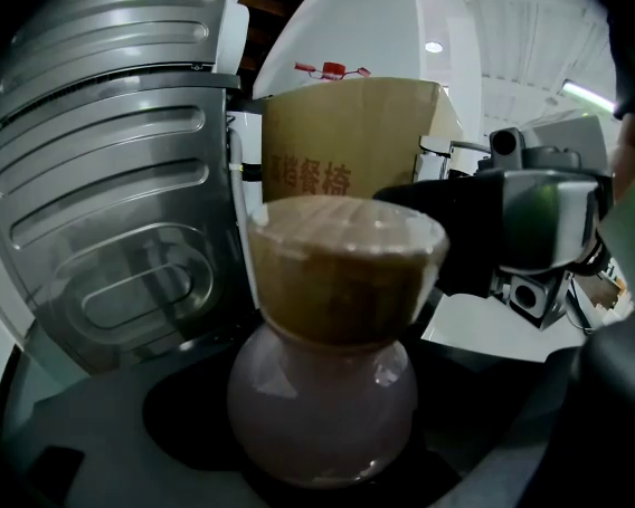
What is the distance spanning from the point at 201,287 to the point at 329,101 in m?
0.496

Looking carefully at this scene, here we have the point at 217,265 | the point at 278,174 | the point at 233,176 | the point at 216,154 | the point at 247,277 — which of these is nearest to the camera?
the point at 216,154

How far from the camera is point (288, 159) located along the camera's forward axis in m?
0.447

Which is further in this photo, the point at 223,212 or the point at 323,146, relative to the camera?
the point at 323,146

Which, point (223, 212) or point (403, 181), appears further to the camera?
point (223, 212)

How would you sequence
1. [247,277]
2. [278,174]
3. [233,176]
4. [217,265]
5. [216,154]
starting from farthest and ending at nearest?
1. [278,174]
2. [247,277]
3. [217,265]
4. [233,176]
5. [216,154]

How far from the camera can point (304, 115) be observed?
0.351m

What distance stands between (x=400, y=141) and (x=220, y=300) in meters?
0.512

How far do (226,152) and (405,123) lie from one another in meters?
0.322

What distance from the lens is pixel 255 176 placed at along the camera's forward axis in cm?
84.3

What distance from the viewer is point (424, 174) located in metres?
0.195

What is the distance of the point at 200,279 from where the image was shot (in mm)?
321

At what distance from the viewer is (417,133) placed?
0.727ft

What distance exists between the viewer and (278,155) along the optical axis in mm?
478

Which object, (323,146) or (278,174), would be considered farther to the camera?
(278,174)

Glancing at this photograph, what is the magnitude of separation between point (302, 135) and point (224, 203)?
0.261 meters

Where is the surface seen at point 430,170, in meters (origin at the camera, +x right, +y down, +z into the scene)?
(0.150, -0.113, 0.187)

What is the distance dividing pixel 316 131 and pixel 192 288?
450 millimetres

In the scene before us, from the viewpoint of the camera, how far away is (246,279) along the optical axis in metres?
0.415

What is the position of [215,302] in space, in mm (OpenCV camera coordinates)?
(-249, 116, 366)

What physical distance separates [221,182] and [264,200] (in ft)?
1.298

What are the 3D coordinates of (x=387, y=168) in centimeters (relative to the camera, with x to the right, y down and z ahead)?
(12.6, -15.7, 27.5)

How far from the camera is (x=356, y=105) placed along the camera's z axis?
0.264 m
